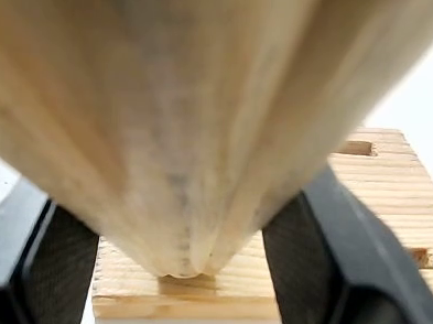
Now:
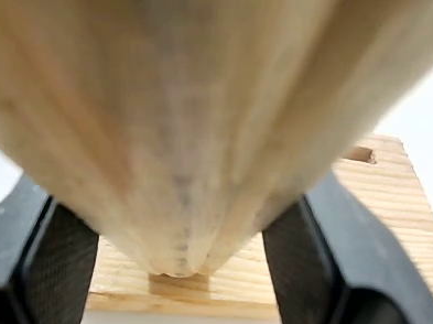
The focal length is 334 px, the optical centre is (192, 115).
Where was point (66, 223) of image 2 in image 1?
on the gripper
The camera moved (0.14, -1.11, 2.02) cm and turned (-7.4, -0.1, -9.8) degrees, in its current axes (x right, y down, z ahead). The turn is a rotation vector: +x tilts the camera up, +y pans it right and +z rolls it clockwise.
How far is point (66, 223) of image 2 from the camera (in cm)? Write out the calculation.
Match in image 1: it moves with the camera, so can't triangulate
Depth ≈ 6.9 cm
